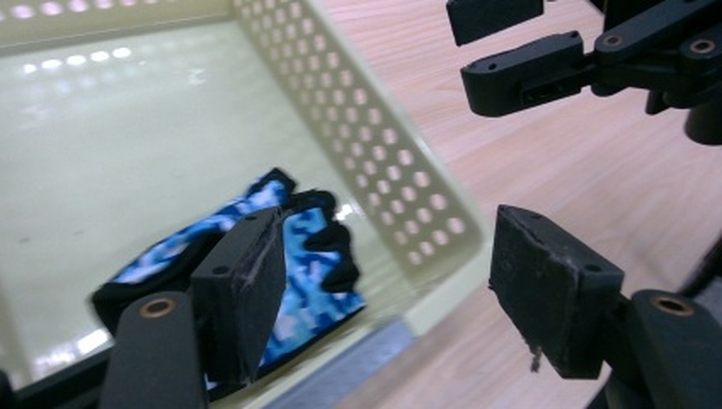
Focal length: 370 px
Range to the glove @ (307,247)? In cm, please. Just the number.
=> 21.0
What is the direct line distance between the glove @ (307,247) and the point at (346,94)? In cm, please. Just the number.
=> 9.4
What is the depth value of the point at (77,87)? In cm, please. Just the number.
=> 23.6
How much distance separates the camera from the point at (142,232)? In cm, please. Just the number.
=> 20.9
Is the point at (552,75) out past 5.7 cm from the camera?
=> yes
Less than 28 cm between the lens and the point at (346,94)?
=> yes
